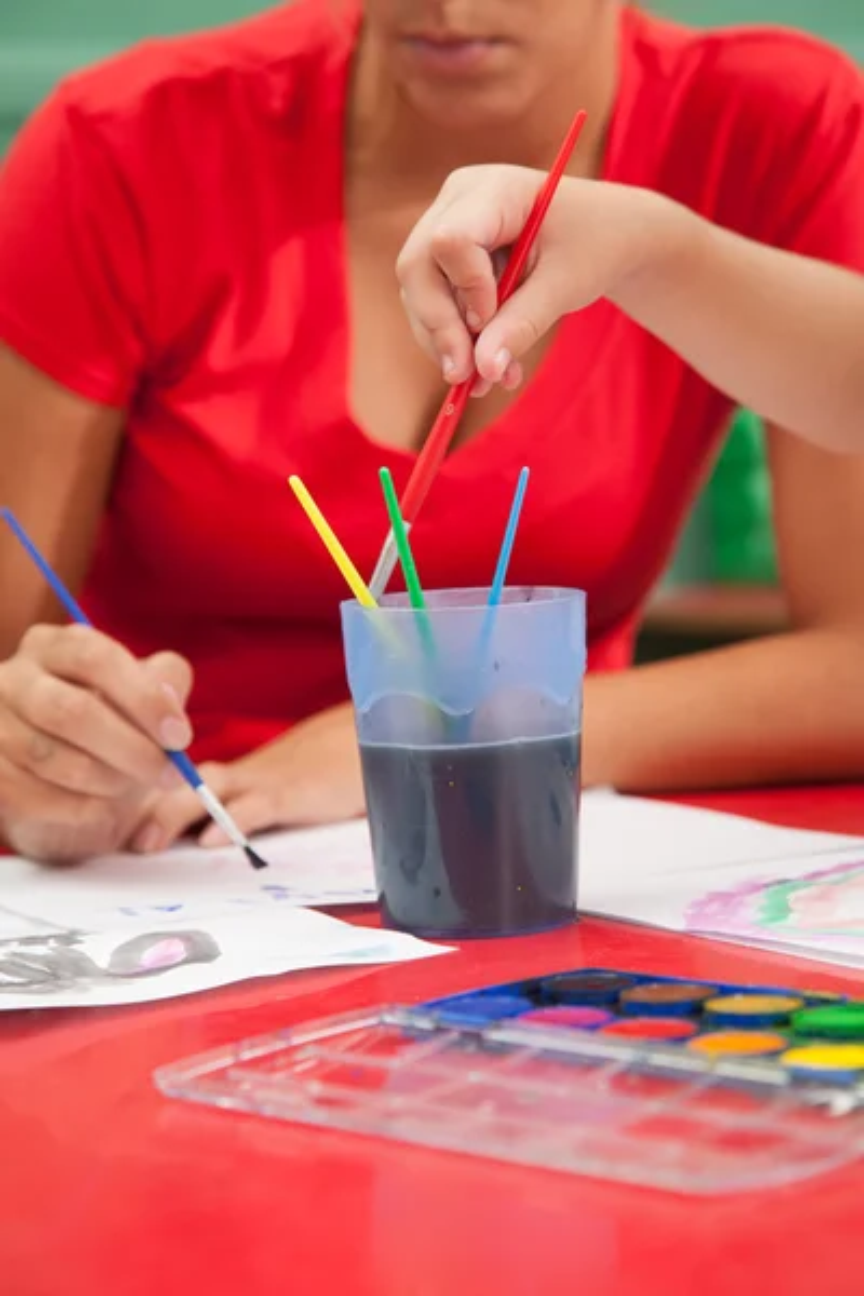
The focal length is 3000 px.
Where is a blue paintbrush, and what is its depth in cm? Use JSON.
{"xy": [508, 541], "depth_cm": 87.8}
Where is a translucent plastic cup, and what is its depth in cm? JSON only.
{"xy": [471, 757], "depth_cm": 87.9}
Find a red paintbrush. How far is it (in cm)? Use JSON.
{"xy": [461, 394], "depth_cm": 91.9}
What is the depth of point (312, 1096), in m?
0.72
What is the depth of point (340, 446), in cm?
125.9
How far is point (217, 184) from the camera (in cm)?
128.3
